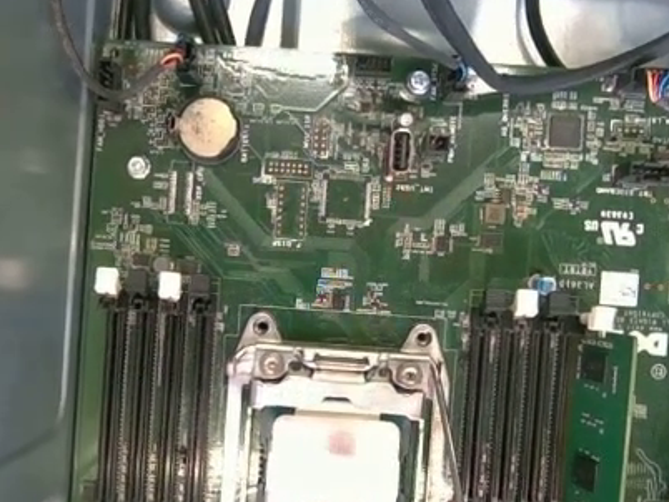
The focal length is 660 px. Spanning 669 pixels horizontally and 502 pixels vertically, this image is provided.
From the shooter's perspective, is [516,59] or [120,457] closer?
[120,457]

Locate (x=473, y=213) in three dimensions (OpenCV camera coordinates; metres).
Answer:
(0.047, -0.013, 0.231)

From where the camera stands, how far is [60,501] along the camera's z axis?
21.8 cm

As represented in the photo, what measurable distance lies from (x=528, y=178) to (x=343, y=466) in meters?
0.116

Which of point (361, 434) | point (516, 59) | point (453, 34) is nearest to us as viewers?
point (453, 34)

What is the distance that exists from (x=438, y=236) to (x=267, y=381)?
0.250ft

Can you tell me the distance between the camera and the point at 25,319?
186 millimetres

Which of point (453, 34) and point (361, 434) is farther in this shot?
point (361, 434)

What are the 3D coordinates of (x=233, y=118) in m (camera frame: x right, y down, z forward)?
(-0.034, -0.044, 0.222)

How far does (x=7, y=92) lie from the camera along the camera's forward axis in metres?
0.165

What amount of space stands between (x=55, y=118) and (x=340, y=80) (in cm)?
9.4

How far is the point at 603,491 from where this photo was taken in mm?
201

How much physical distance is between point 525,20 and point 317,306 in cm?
12.9

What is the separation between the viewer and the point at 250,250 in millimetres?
227

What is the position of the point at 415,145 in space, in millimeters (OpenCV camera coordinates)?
(27, -36, 230)

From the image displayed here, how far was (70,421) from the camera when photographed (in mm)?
220

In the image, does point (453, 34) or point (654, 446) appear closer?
point (453, 34)

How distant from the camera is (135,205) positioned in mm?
226

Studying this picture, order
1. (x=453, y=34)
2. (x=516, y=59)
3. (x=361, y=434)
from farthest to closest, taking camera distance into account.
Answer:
(x=516, y=59) > (x=361, y=434) > (x=453, y=34)

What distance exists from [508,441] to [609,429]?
3.5cm

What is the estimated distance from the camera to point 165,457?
22.1cm

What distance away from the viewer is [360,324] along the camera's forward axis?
22.7 cm

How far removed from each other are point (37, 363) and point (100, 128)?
8.4 cm
